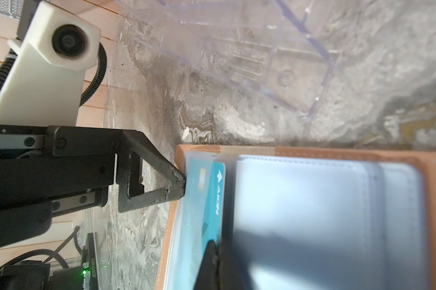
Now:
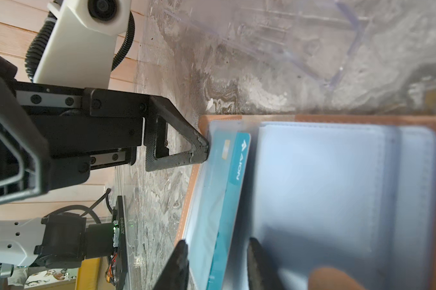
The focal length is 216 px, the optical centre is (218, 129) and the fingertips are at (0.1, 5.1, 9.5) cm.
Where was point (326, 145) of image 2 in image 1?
[308, 182]
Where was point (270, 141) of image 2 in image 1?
[249, 176]
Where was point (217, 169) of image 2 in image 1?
[195, 201]
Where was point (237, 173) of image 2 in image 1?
[216, 206]
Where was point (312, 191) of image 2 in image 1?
[300, 230]
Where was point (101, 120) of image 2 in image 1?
[67, 160]
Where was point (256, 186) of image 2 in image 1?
[240, 223]
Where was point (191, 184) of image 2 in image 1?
[170, 220]
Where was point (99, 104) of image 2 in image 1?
[63, 143]
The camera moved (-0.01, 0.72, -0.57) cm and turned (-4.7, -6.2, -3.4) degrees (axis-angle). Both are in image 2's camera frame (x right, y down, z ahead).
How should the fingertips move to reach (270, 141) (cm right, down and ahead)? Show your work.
Same point in image 1: (249, 176)
Lens distortion: small, but non-square pixels can throw off triangulation
Depth ≈ 10.1 cm
Right of the camera = (x - centre x) · depth / focal length = (270 - 218) · 10.1 / 216 = 2.4 cm
Down from the camera = (y - centre y) · depth / focal length = (141 - 129) · 10.1 / 216 = 0.6 cm
Offset = (right, down, depth) - fingertips = (2.4, 0.6, 10.1) - (0.1, 5.1, 9.5) = (2.3, -4.5, 0.6) cm
Is that point where the fingertips would close? no
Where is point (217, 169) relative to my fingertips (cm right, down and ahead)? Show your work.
Same point in image 1: (195, 201)
Lens distortion: small, but non-square pixels can throw off triangulation
Depth ≈ 13.4 cm
Right of the camera ≈ -0.1 cm
Down from the camera ≈ 2.3 cm
Offset = (right, down, depth) - fingertips = (-0.1, 2.3, 13.4) - (0.1, 5.1, 9.5) = (-0.2, -2.8, 3.9) cm
Is that point where the fingertips would close? no
